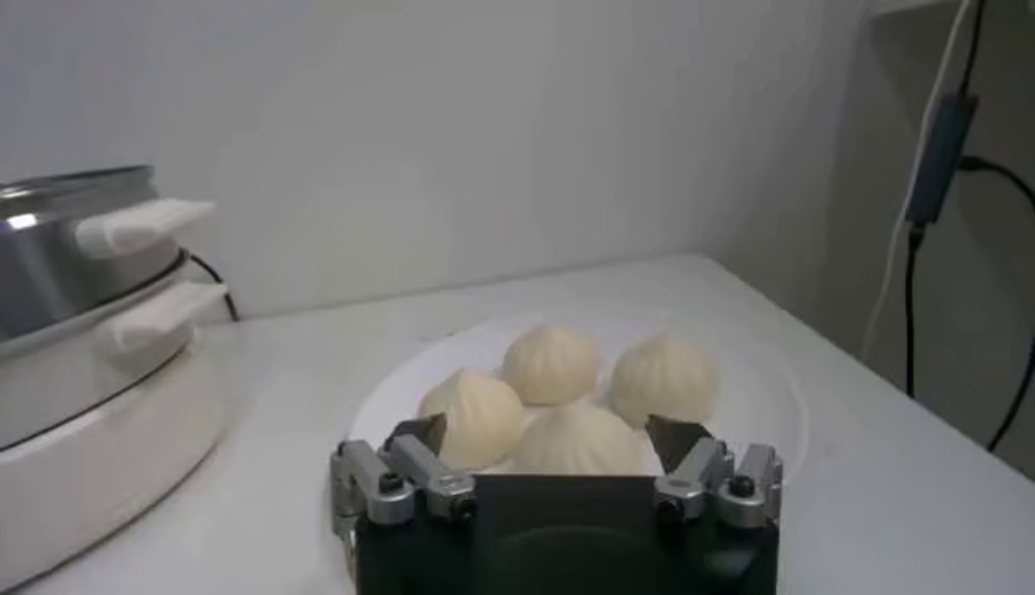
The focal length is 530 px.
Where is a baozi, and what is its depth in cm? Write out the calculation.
Location: (552, 356)
Endpoints: (503, 365), (597, 365)
Span in the image = 597 - 503 = 94 px
True span ≈ 7.4 cm
Depth = focal length · true span / span in the image = 530 · 7.4 / 94 = 41.7 cm
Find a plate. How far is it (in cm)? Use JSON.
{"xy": [760, 408], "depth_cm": 38.5}
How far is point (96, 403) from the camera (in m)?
0.318
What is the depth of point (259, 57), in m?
0.581
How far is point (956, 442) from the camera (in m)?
0.361
